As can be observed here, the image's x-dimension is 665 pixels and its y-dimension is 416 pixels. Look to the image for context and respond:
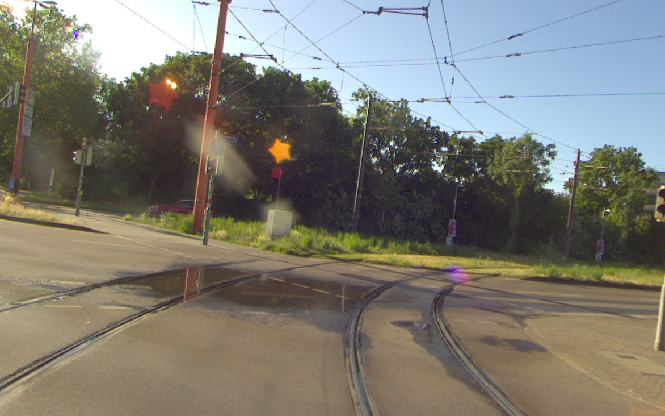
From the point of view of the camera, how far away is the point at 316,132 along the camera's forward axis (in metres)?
45.8

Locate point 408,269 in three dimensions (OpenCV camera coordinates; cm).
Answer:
(294, 227, 2146)

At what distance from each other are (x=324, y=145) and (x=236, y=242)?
985 inches

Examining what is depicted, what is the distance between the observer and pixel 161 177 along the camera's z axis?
49639 millimetres

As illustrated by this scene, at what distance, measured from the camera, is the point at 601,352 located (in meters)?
9.47

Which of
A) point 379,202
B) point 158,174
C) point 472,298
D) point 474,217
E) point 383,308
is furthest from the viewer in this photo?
point 474,217

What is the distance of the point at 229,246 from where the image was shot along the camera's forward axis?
21.5 m

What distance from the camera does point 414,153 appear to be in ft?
184

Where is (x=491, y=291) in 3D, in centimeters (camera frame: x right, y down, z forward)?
(501, 253, 1742)

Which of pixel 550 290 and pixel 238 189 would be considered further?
pixel 238 189

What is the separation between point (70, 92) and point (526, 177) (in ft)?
138

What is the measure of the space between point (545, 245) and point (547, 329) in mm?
56886

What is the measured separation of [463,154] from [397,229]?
11.7 meters

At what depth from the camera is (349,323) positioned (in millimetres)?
8909

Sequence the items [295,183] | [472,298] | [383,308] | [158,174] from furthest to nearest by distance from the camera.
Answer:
[295,183] → [158,174] → [472,298] → [383,308]

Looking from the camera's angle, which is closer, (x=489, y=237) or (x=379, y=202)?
(x=379, y=202)

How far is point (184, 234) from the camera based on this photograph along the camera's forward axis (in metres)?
24.5

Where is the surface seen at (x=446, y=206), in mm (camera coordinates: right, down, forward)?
(12076, -186, 59026)

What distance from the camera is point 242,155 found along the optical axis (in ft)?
150

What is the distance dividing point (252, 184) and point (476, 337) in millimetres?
40430

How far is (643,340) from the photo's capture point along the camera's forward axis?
1126 centimetres

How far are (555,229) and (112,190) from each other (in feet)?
152

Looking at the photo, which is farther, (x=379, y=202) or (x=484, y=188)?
(x=484, y=188)
